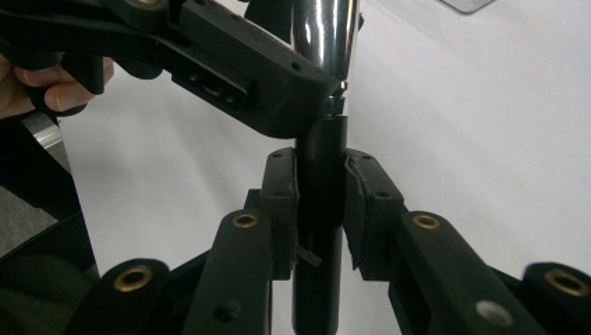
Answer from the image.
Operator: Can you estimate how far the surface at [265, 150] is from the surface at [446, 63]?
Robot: 14.9 cm
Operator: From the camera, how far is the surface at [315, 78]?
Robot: 7.9 cm
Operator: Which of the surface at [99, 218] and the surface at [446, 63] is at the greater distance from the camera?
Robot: the surface at [446, 63]
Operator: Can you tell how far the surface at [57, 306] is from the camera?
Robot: 27.4 cm
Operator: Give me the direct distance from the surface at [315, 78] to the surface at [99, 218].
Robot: 18.3 cm
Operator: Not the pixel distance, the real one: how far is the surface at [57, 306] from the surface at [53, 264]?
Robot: 5.0 cm
